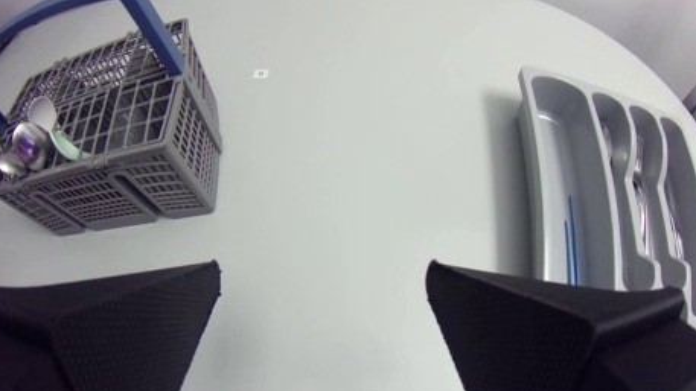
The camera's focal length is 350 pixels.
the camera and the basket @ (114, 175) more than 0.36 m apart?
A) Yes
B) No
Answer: B) No
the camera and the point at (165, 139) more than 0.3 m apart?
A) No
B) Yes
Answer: A) No
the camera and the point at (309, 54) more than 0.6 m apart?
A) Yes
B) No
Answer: B) No
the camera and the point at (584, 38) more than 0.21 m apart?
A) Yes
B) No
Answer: A) Yes
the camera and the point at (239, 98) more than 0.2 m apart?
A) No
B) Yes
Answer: B) Yes
